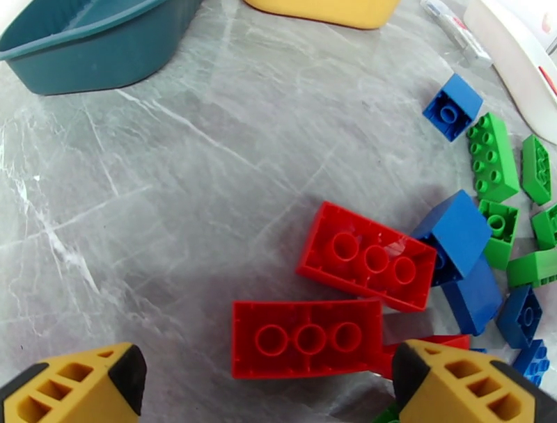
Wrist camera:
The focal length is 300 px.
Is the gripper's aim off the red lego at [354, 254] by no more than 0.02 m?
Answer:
no
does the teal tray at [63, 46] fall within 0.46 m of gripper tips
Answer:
yes
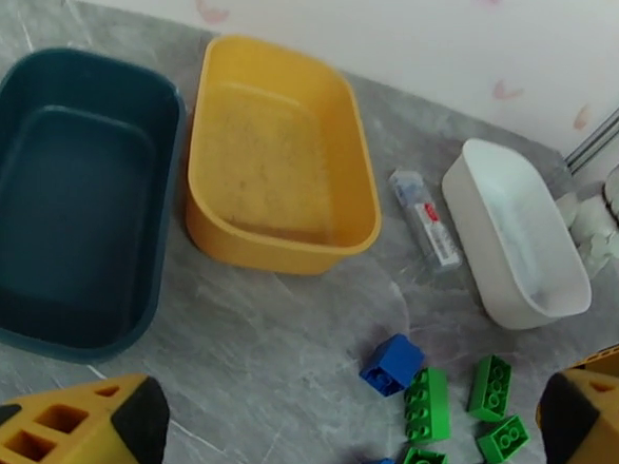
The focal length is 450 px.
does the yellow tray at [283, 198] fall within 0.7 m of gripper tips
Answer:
yes
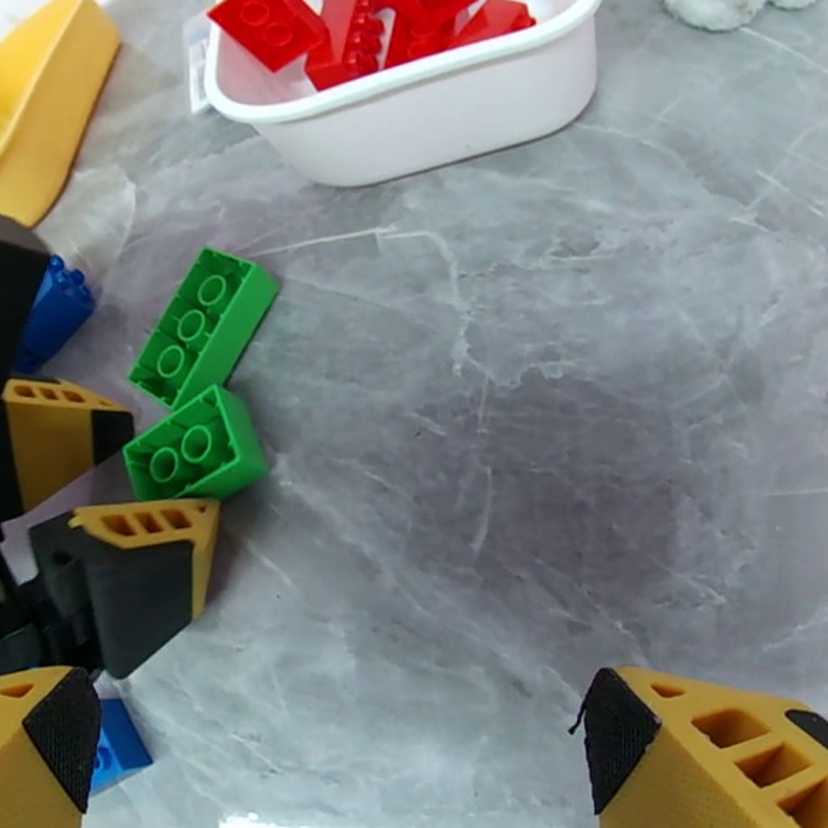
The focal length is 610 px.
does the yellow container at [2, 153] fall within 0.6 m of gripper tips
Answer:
yes
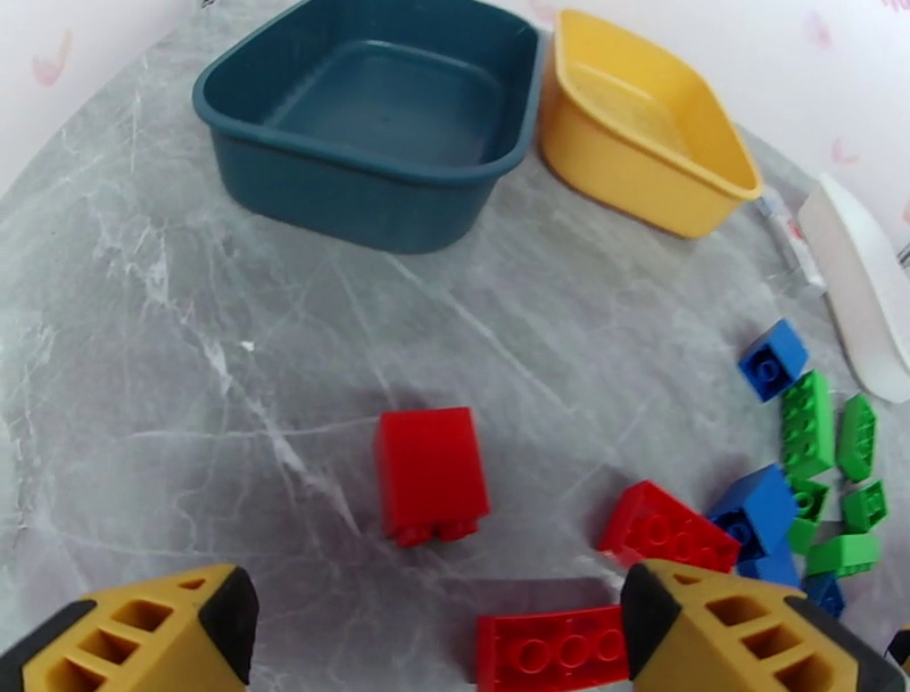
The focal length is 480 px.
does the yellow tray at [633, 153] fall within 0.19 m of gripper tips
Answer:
no
